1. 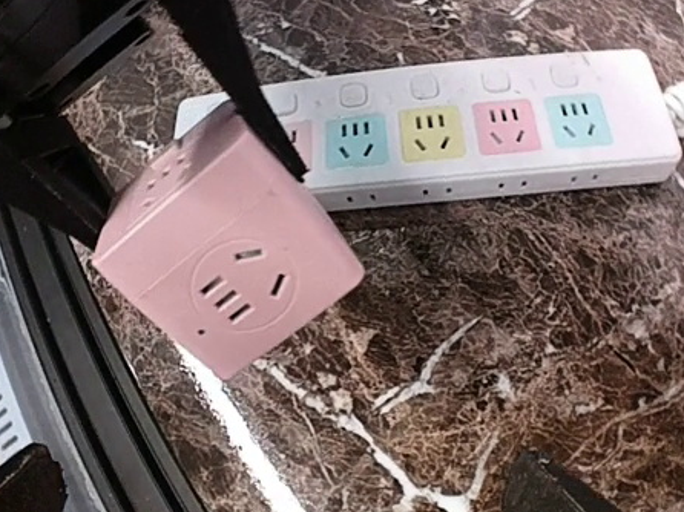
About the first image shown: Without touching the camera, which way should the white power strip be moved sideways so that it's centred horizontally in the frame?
left

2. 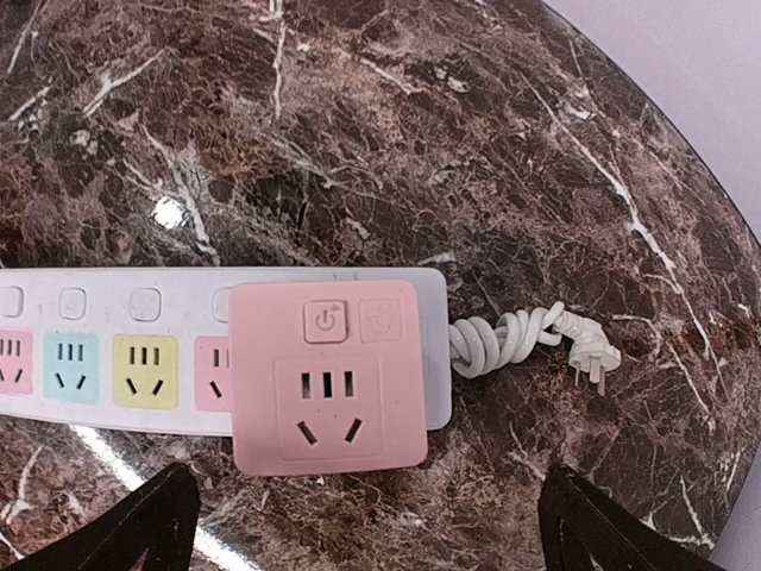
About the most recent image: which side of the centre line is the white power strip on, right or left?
left

